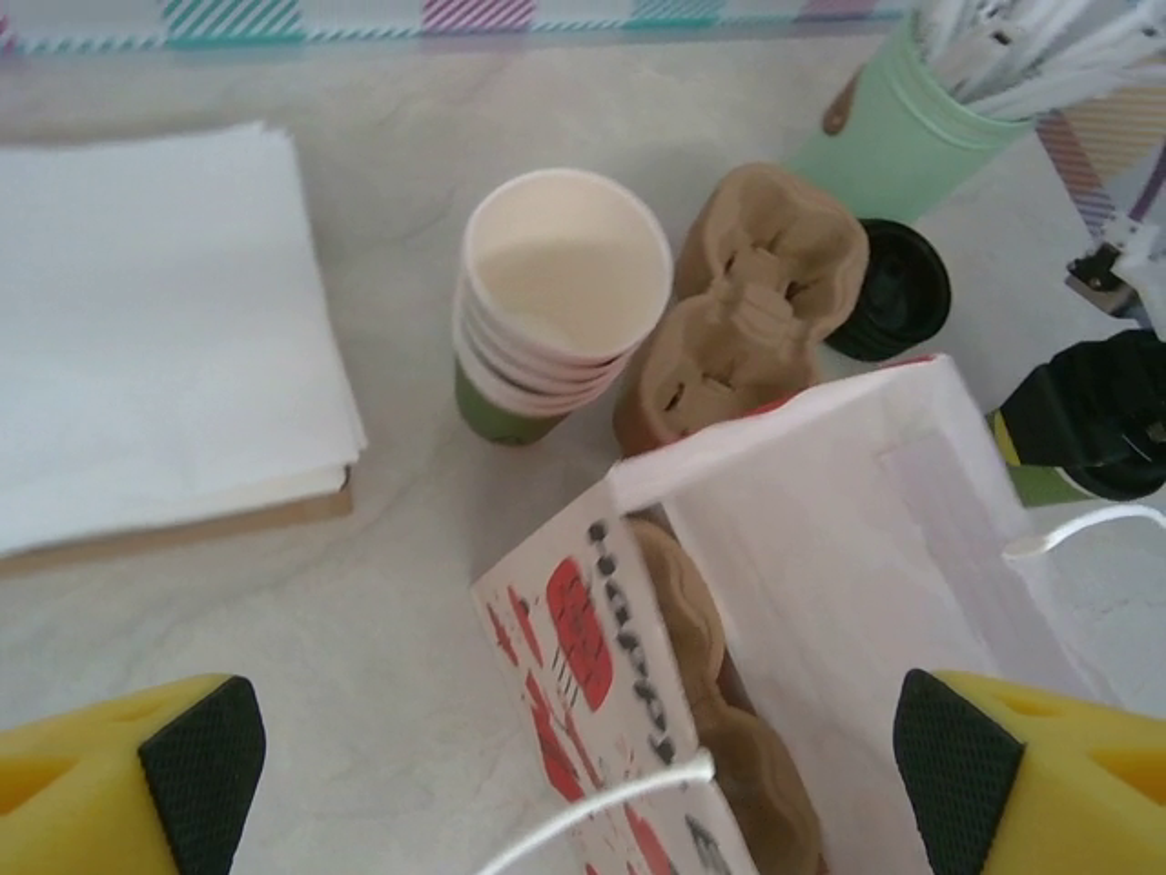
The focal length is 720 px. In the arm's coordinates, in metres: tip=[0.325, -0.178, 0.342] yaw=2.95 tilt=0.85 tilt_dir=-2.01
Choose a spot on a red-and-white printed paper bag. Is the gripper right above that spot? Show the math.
Red-and-white printed paper bag: at (587, 660)
Where the gripper would land: (412, 711)
Gap right in the image ~ 0.040 m
Gap up in the image ~ 0.015 m
Image right, in the arm's axes = (cos(yaw), sin(yaw)) = (cos(2.95), sin(2.95)) = (-0.982, 0.190)
Image up, in the arm's axes = (-sin(yaw), cos(yaw)) = (-0.190, -0.982)
Move = gap right * image right + gap up * image up = 0.040 * (-0.982, 0.190) + 0.015 * (-0.190, -0.982) = (-0.042, -0.007) m
Goal = tip + move = (0.325, -0.178) + (-0.042, -0.007) = (0.283, -0.185) m
Length of the move = sqrt((-0.042)**2 + (-0.007)**2) = 0.043 m
Lined up (within 0.02 m)? 0.043 >= 0.02, so no
